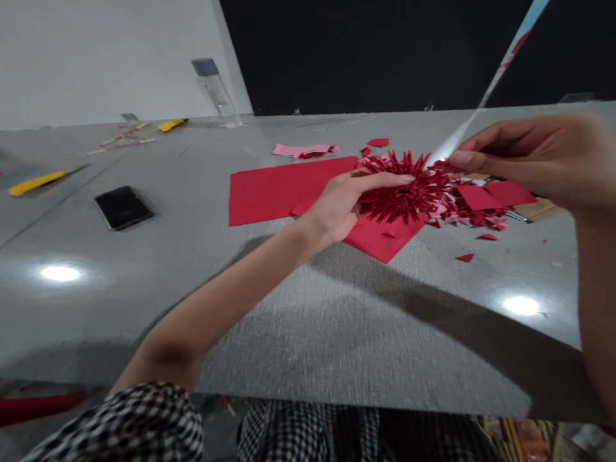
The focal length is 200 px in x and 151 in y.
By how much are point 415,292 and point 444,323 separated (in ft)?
0.18

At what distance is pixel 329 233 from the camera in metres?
0.19

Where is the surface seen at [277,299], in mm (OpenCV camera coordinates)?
(-41, 126, 283)

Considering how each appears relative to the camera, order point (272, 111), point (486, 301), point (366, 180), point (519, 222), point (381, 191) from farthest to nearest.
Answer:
point (272, 111), point (519, 222), point (486, 301), point (381, 191), point (366, 180)

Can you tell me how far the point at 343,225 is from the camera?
194 mm

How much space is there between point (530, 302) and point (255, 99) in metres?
0.97

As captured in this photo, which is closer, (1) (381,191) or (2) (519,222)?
(1) (381,191)

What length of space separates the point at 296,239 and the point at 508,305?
29.9cm

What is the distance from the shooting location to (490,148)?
16.5 cm

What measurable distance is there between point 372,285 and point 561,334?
22.1 cm

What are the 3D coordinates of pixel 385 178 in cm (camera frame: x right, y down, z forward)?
(6.8, -6.0, 17.1)

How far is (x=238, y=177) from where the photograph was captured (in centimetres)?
49.6

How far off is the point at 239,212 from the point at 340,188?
28.6cm

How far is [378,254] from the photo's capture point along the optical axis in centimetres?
30.7

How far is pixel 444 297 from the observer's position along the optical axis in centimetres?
25.5

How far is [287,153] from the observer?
1.751ft

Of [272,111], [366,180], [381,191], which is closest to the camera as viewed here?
[366,180]

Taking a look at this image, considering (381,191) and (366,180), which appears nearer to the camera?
(366,180)

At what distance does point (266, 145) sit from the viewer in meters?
0.58

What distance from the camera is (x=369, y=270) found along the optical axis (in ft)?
0.96

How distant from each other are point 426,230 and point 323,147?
0.39 meters

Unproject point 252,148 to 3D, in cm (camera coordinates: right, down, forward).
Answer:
(-15.3, -30.6, 57.8)
